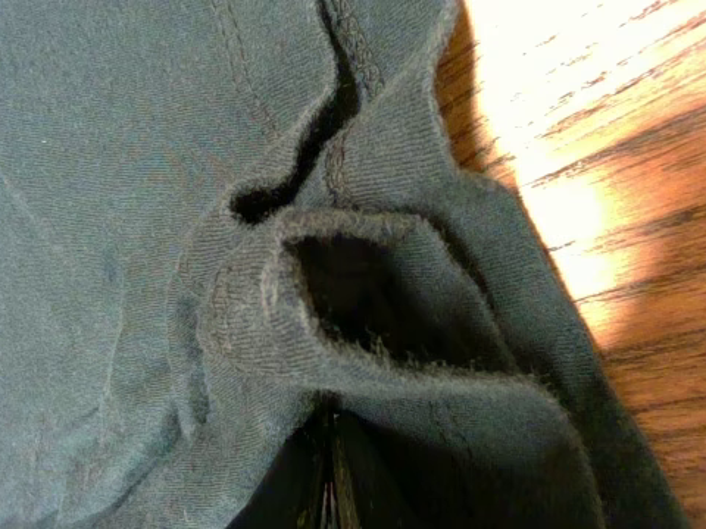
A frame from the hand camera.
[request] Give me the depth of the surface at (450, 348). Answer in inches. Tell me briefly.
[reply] In this image, the depth of the surface at (450, 348) is roughly 3.2 inches.
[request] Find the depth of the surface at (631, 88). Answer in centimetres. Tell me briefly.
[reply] The camera sees the surface at (631, 88) at a depth of 6.5 centimetres.
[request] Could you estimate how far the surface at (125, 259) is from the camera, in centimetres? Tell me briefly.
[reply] The distance between the lens and the surface at (125, 259) is 11.4 centimetres.
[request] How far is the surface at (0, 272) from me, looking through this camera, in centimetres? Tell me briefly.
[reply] Seen from the camera, the surface at (0, 272) lies at a depth of 13.8 centimetres.
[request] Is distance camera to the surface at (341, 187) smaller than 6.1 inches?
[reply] yes
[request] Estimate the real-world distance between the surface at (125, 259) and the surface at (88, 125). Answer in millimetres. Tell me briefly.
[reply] distance from the surface at (125, 259) to the surface at (88, 125) is roughly 33 millimetres
